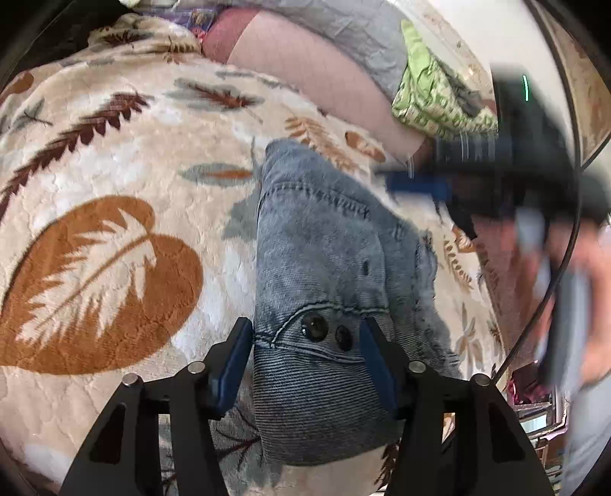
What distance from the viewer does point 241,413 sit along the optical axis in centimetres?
10.7

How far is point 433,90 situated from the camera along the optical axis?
1.353 feet

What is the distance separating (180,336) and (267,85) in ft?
1.57

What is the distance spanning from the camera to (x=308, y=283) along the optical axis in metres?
0.12

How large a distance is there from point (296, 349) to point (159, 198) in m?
0.14

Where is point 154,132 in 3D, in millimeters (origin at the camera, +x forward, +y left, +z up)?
(166, 145, 125)

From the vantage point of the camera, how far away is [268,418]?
0.09 meters

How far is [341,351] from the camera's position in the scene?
0.11 m

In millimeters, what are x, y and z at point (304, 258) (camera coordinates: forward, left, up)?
(128, 0, 2)

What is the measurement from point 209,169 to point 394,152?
0.64 meters

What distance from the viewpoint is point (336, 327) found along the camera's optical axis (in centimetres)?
11.6

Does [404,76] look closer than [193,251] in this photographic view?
No

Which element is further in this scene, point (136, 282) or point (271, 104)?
point (271, 104)

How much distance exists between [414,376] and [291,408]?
52mm

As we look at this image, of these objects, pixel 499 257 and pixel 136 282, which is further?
pixel 499 257

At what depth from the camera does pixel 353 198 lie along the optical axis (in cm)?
17.9

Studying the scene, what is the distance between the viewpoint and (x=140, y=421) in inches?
1.79
